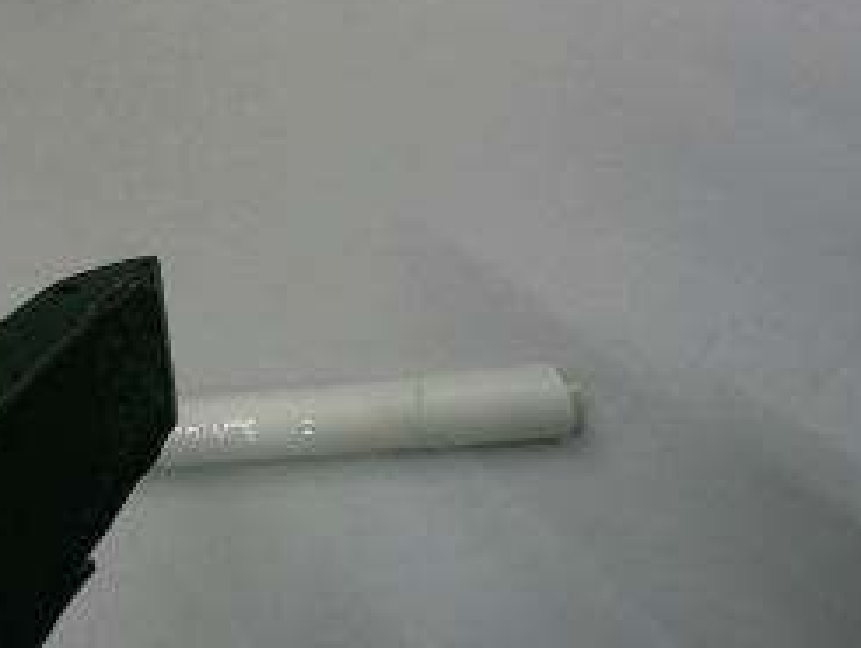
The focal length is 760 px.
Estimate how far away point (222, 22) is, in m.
0.22
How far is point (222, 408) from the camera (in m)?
0.14
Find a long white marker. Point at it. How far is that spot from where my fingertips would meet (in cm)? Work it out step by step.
Where the fingertips would meet: pixel (527, 285), depth ≈ 11.2 cm
Long white marker: pixel (509, 404), depth ≈ 13.1 cm
Forward = object depth - fingertip depth = 13.1 - 11.2 = 1.9 cm
Right of the fingertips ≈ -0.2 cm
Down from the fingertips ≈ 2.2 cm
Distance = sqrt(forward^2 + right^2 + down^2) = sqrt(1.9^2 + (-0.2)^2 + 2.2^2) = 2.9 cm
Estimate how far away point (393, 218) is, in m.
0.17
